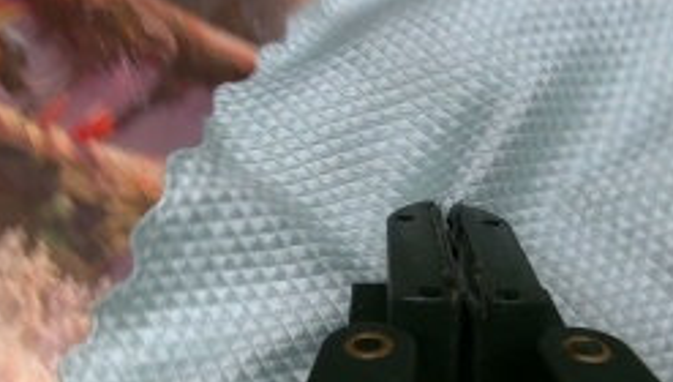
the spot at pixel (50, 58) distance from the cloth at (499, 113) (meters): 0.12
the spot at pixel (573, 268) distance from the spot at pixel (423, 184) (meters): 0.03
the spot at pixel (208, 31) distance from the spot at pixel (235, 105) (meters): 0.05
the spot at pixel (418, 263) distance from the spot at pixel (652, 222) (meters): 0.05
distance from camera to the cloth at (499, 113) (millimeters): 102
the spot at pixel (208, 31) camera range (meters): 0.16
